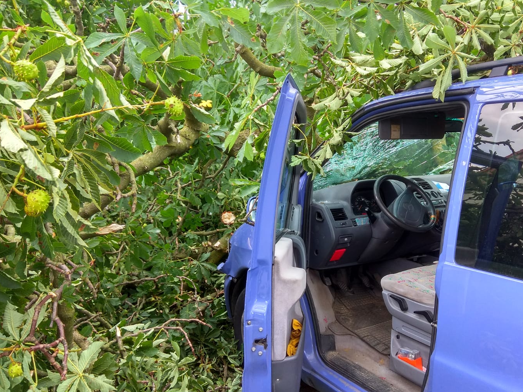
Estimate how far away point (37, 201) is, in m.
1.055
